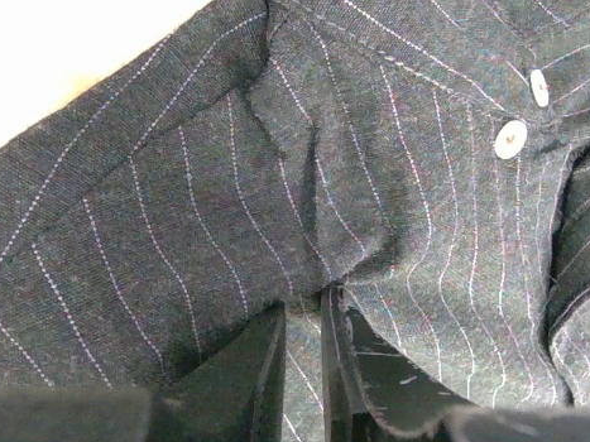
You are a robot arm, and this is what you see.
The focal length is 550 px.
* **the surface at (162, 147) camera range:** 110 millimetres.
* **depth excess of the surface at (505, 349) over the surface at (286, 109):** 70 millimetres.
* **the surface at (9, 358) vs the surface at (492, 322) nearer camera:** The surface at (9, 358).
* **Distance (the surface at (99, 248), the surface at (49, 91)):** 32 millimetres.
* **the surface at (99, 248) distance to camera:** 109 millimetres.
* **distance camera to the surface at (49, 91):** 107 millimetres.
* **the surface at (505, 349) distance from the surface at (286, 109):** 124 millimetres.
